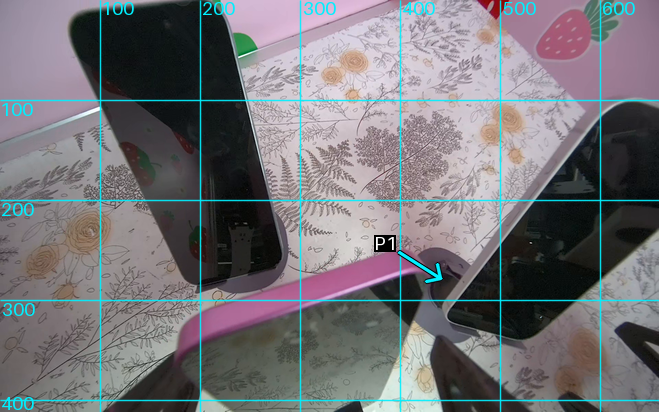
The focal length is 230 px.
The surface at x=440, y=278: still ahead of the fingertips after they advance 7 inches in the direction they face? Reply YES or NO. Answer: NO
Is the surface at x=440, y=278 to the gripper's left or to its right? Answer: right
